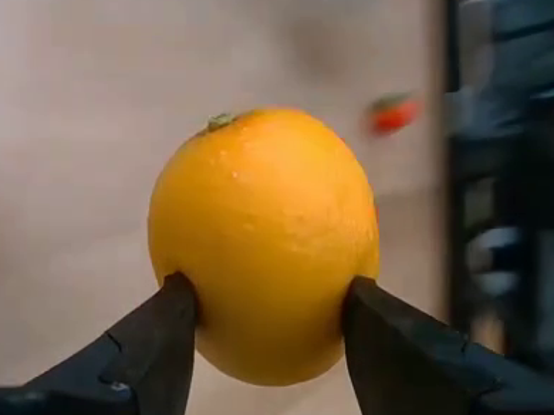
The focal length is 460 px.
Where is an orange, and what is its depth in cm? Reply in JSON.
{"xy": [263, 228], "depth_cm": 8.7}
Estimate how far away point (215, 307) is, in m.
0.093
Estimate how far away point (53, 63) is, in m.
0.191
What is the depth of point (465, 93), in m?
0.522
